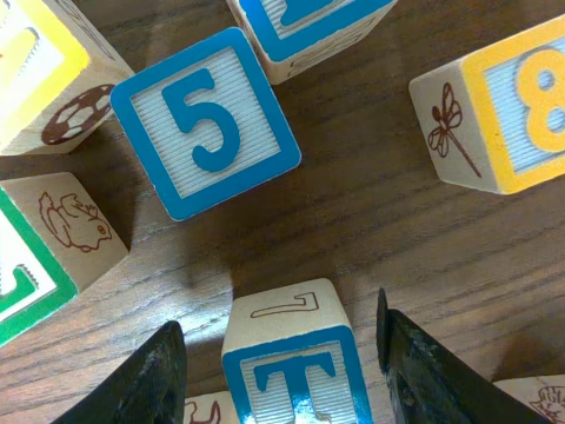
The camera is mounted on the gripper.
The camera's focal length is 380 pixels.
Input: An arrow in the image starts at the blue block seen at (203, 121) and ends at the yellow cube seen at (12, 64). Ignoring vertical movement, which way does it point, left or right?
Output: left
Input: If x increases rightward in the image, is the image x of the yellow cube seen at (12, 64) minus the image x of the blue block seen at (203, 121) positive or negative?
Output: negative
